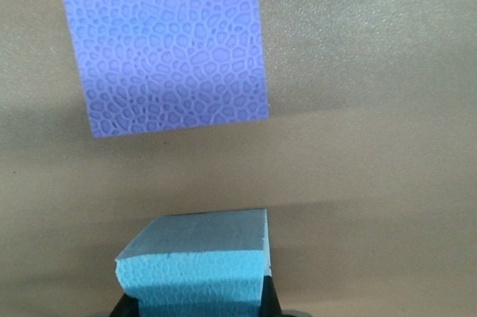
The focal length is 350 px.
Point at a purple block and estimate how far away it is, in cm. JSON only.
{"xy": [166, 40], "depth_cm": 15.0}
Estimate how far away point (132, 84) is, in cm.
15.6
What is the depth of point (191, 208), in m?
0.177
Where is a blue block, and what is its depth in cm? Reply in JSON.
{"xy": [196, 264], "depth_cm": 12.9}
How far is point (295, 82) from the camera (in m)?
0.158
